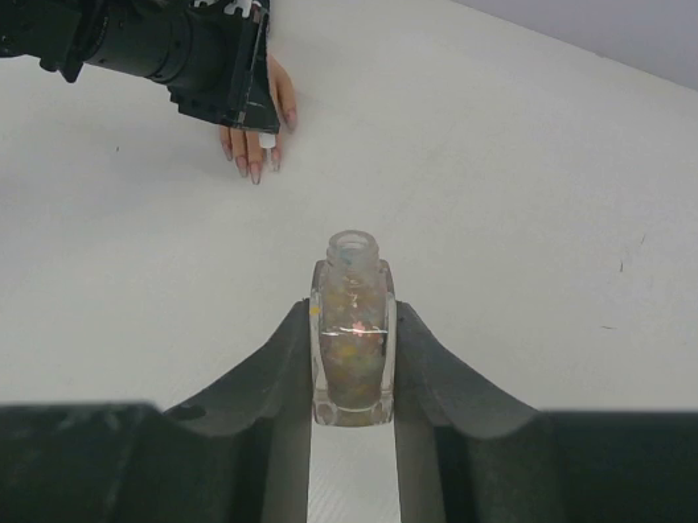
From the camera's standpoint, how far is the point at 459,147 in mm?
558

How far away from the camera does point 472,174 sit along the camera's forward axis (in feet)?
1.768

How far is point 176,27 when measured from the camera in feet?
1.146

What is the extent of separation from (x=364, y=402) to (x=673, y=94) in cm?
64.9

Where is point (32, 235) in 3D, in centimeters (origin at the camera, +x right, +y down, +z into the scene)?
(-30.9, -2.5, 50.6)

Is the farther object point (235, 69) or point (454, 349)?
point (454, 349)

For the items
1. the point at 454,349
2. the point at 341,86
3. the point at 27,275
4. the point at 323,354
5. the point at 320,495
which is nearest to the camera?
the point at 323,354

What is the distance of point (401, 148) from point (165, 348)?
0.311 m

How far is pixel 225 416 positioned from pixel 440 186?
1.584 feet

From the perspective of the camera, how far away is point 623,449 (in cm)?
3.2

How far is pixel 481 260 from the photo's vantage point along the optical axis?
0.488m

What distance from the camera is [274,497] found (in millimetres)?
75

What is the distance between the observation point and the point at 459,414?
7.4 cm

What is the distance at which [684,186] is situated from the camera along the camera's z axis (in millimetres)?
530

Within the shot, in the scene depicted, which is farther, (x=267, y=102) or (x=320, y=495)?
(x=267, y=102)

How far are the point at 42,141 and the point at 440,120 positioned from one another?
0.440 meters

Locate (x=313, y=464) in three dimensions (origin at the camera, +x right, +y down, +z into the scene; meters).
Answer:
(-0.027, 0.156, 0.400)

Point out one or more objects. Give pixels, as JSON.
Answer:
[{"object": "small clear glass polish bottle", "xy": [353, 359]}]
